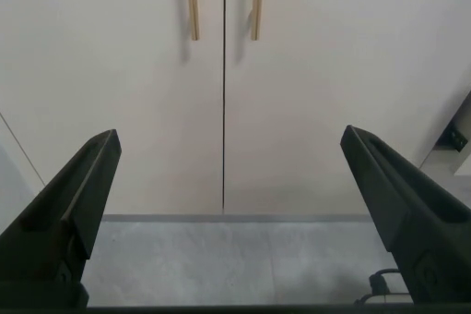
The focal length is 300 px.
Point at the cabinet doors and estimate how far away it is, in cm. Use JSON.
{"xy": [331, 102], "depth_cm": 47.0}
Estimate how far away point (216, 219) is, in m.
0.775
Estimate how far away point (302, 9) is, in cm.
37.1
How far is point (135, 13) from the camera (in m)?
0.372
